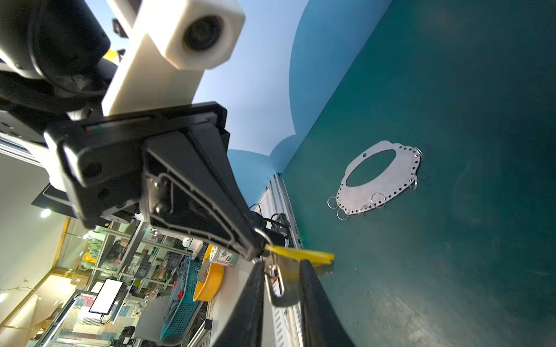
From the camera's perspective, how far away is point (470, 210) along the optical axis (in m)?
0.23

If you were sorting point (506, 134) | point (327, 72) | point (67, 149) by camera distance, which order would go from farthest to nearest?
point (327, 72), point (506, 134), point (67, 149)

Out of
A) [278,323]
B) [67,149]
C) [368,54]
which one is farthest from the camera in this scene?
[368,54]

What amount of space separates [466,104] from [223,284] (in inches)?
34.31

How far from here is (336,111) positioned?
1.891ft

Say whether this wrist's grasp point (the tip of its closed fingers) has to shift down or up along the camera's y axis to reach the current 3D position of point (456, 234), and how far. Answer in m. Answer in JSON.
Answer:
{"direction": "down", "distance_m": 0.033}

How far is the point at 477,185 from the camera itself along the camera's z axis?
22.8cm

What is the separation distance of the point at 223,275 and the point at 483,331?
797 mm

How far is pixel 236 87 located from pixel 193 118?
54.9 cm

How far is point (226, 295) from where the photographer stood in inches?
27.54

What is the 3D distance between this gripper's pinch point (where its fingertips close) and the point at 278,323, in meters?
0.42

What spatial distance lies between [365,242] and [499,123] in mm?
228

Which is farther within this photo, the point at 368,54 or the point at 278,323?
the point at 368,54

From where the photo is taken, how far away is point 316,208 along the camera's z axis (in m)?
0.47

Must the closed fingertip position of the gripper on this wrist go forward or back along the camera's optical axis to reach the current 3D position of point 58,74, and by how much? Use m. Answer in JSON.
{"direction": "forward", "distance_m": 0.024}

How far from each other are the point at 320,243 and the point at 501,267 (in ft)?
0.87

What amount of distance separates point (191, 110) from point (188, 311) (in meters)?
1.30

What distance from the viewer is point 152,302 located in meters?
1.25

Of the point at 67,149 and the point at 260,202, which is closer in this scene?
the point at 67,149

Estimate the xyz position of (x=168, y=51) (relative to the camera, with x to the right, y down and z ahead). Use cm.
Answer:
(-4.4, -3.9, 7.7)

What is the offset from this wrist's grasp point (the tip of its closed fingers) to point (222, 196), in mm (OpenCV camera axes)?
(-30, -31, 13)

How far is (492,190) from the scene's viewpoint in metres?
0.21

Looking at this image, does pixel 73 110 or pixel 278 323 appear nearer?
pixel 73 110

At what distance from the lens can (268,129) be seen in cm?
70.5

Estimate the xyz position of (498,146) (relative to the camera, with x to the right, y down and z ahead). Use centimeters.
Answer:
(25.4, -1.2, 22.6)

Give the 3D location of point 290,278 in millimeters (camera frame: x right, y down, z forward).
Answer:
(5, 59, 103)

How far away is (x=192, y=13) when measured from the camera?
72mm
